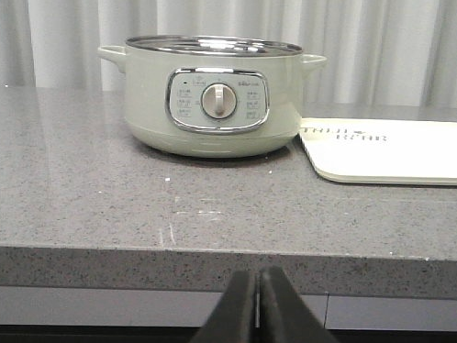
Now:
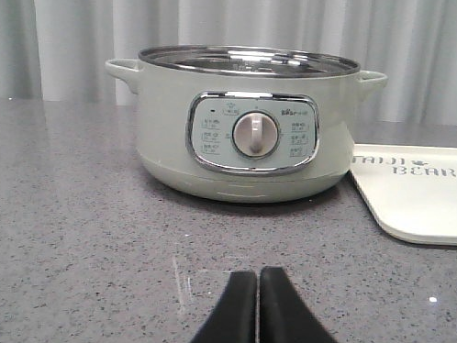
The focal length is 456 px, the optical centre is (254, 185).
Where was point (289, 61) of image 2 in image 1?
[249, 48]
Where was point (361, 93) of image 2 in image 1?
[304, 71]
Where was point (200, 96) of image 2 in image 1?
[175, 72]
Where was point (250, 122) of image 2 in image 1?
[214, 91]
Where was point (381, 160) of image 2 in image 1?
[328, 130]
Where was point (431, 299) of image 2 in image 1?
[345, 213]
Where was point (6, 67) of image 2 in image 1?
[2, 58]
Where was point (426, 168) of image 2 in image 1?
[363, 135]
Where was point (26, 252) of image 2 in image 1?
[44, 189]
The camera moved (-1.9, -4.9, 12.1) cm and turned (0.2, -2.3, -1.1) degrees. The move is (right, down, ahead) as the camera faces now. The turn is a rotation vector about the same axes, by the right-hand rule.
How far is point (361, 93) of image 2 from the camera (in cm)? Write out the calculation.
In image 1: (304, 71)
Lens distortion: small
Corrected for the turn = (304, 71) rotated by (-0.2, 2.3, 1.1) degrees = (325, 73)
Disparity in x = 325 − 361 = -36 px
Pixels from centre = 325 − 254 = 71 px
Depth = (focal length × move right − pixels from centre × move ahead) ÷ disparity = (456 × (-1.9) − 71 × 12.1) ÷ (-36) = (-866.4 − 859.1) ÷ (-36) = -1725.5 ÷ (-36) = 47.9 cm
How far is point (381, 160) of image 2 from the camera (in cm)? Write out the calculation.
In image 1: (328, 130)
Lens distortion: small
Corrected for the turn = (328, 130) rotated by (-0.2, 2.3, 1.1) degrees = (348, 133)
Disparity in x = 348 − 381 = -33 px
Pixels from centre = 348 − 254 = 94 px
Depth = (focal length × move right − pixels from centre × move ahead) ÷ disparity = (456 × (-1.9) − 94 × 12.1) ÷ (-33) = (-866.4 − 1137.4) ÷ (-33) = -2003.8 ÷ (-33) = 60.7 cm
